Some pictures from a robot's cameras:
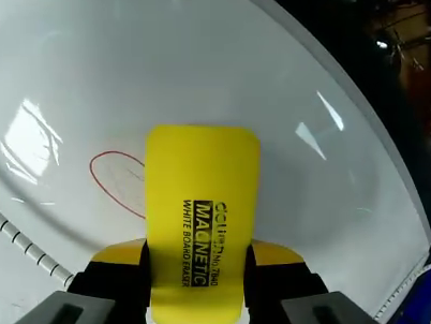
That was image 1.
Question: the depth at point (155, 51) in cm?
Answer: Around 11.5 cm.

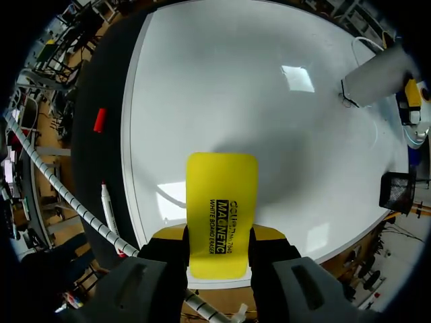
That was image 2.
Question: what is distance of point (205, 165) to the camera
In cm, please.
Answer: Around 9.0 cm.

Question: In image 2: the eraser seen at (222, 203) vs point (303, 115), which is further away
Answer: Point (303, 115).

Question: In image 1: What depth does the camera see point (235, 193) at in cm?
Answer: Around 9.1 cm.

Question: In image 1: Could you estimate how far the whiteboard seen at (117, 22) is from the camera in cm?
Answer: Around 10.7 cm.

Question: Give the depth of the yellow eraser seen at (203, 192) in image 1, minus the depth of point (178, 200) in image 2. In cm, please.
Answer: -6.8 cm.

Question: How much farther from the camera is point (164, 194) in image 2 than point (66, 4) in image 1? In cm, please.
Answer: 6.2 cm.

